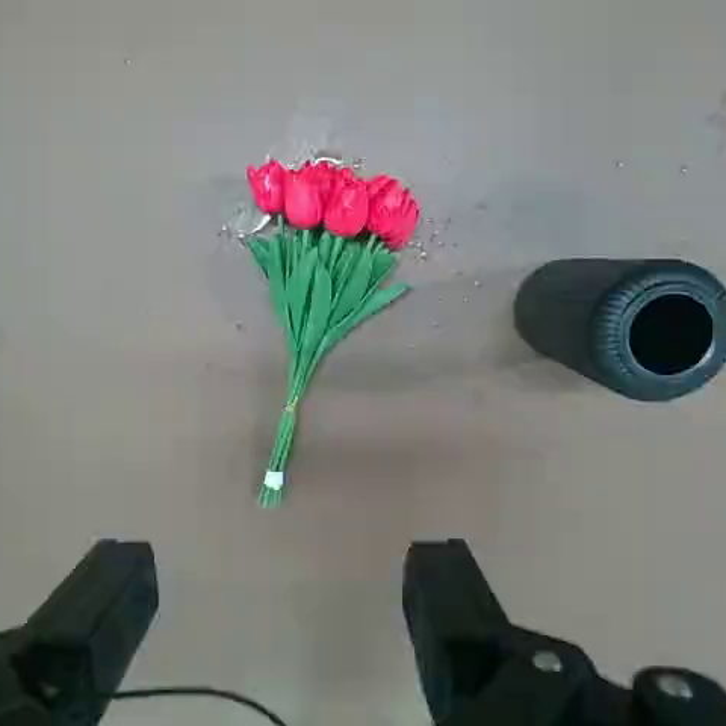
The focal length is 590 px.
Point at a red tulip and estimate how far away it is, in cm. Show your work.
Pixel: (265, 180)
Endpoints: (263, 166), (277, 212)
Size in pixels = sqrt((277 - 263)^2 + (212 - 166)^2) = 48 px
Physical size ≈ 4.2 cm
Distance from the camera = focal length * physical size / size in pixels = 590 * 4.2 / 48 = 51.6 cm
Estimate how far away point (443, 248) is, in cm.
55.8
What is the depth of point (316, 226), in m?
0.535
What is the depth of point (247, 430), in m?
0.599
